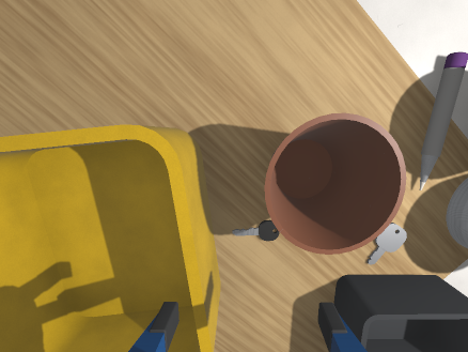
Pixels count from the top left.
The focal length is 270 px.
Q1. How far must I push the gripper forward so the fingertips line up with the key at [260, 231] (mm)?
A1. 106 mm

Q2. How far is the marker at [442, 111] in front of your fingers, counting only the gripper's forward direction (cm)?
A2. 10.1 cm

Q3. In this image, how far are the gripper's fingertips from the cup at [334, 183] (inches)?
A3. 5.0 in

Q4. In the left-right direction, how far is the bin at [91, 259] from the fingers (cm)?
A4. left 13.6 cm

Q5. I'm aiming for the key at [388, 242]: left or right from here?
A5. right

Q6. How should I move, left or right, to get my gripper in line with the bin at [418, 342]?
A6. right

